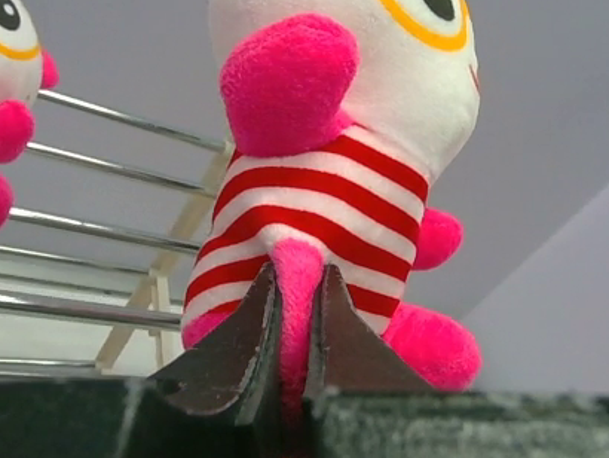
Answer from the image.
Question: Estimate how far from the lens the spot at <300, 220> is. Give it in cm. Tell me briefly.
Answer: About 14.5cm.

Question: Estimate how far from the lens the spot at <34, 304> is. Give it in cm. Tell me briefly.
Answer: About 29.7cm.

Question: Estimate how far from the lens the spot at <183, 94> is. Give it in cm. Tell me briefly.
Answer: About 60.0cm.

